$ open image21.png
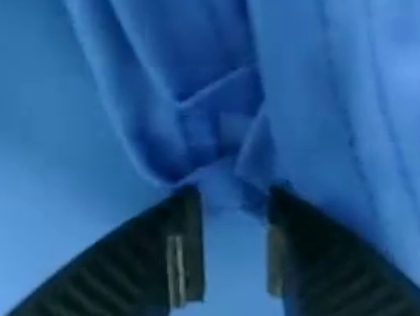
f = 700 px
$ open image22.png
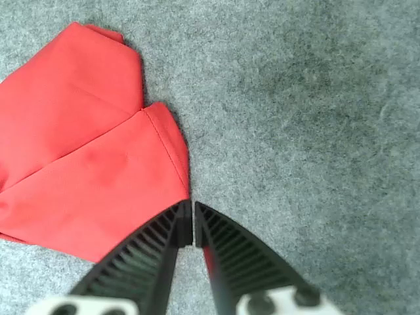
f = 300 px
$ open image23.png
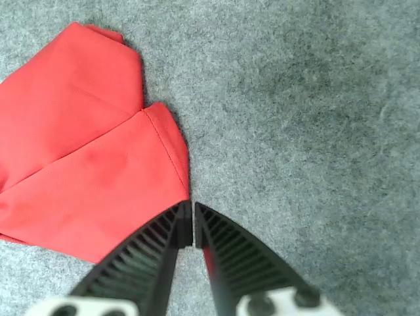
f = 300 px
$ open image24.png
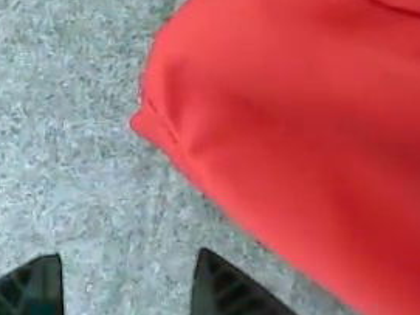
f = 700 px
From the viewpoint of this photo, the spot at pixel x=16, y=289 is 11.9 centimetres away.
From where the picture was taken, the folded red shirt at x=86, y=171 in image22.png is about 22.5 centimetres away.
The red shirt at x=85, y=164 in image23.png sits 22.3 centimetres from the camera.
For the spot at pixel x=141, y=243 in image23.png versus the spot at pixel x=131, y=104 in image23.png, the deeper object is the spot at pixel x=131, y=104 in image23.png.
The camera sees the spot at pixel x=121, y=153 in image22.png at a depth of 22.6 centimetres.
